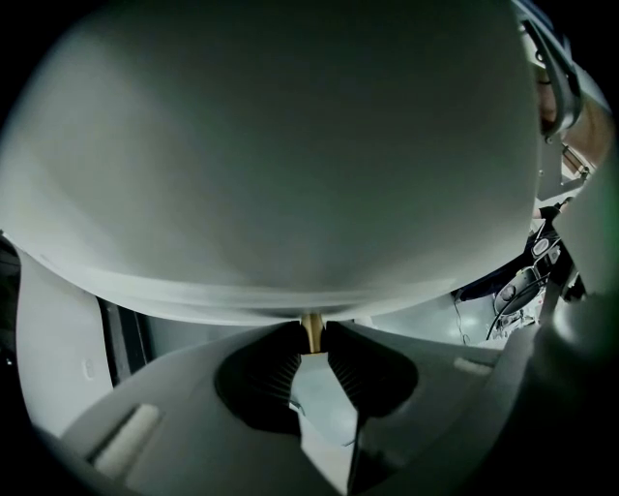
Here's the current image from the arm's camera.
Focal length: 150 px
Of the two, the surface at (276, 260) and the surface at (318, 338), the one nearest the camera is the surface at (276, 260).
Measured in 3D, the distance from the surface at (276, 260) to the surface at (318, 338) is 7 centimetres.
